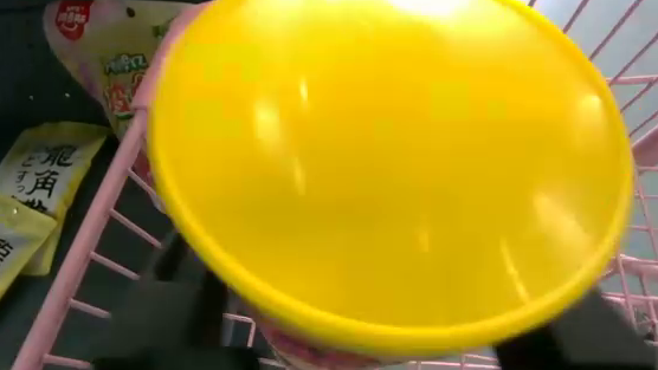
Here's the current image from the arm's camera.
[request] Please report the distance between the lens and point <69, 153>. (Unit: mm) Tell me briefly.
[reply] Point <69, 153> lies at roughly 442 mm from the camera.
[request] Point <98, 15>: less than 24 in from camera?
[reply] Yes
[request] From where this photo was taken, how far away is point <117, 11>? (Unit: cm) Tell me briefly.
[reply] In this image, the depth of point <117, 11> is roughly 28.2 cm.
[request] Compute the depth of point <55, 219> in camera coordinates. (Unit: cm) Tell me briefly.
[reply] The camera is separated from point <55, 219> by 40.7 cm.
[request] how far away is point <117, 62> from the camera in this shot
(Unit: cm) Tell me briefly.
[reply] The camera sees point <117, 62> at a depth of 29.4 cm.
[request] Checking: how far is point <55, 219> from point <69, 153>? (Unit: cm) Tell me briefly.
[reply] The direct distance between point <55, 219> and point <69, 153> works out to 8.2 cm.
